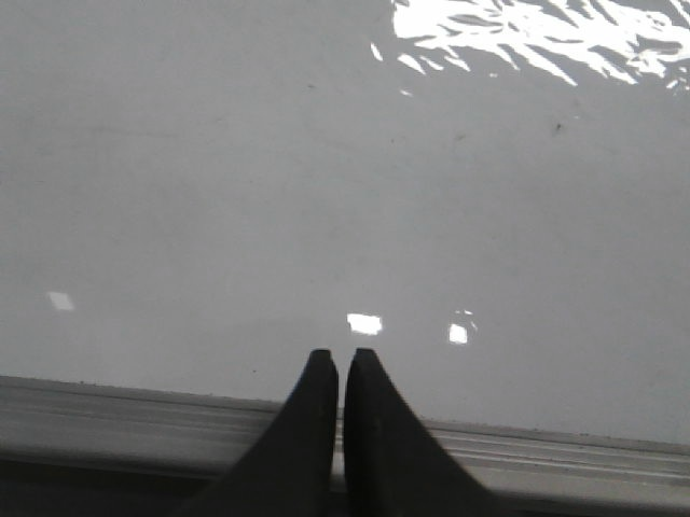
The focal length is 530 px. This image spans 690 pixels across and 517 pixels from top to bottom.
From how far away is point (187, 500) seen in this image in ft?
0.446

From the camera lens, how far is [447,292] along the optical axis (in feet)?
0.520

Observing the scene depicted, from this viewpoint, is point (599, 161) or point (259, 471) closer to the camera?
point (259, 471)

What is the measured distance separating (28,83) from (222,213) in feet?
0.224

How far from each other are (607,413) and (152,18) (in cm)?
17.5

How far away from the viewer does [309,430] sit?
0.264ft

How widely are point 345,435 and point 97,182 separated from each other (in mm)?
104

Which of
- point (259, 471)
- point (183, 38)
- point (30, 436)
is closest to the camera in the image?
point (259, 471)

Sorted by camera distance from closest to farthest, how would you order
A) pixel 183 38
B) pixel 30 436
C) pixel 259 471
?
pixel 259 471
pixel 30 436
pixel 183 38

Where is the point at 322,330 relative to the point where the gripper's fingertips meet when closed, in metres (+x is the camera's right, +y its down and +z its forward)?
(-0.006, -0.006, 0.036)

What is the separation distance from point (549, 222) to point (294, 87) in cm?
8.9

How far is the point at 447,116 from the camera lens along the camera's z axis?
168 millimetres

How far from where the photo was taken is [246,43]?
0.532ft

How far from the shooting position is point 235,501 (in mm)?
63

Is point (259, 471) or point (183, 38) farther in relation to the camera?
point (183, 38)

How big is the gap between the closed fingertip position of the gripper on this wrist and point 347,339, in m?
0.037

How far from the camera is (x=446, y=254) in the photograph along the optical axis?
6.35 inches

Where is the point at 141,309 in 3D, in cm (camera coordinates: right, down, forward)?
(-5.7, 2.0, 15.0)

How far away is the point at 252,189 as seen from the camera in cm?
15.9

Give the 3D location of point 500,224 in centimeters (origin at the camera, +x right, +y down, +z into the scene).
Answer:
(4.8, -0.4, 16.4)

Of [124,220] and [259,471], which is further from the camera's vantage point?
[124,220]

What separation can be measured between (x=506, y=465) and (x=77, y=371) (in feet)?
0.394

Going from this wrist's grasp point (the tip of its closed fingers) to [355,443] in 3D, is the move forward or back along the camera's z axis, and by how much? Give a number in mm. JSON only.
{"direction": "back", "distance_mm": 25}

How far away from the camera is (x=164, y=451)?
0.443ft

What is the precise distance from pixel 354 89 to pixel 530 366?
9.8cm

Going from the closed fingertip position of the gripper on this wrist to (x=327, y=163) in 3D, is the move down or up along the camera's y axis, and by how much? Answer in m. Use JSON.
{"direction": "up", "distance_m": 0.056}

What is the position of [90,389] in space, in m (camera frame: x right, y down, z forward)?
(-0.068, 0.041, 0.143)
